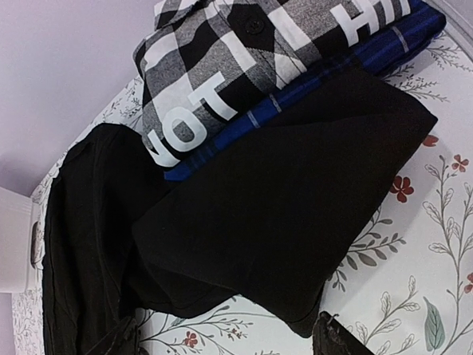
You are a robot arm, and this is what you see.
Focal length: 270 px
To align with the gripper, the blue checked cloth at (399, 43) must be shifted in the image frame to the left.
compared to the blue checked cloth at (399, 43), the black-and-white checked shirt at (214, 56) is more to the left in this shot.
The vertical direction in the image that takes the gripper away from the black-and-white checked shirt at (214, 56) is down.
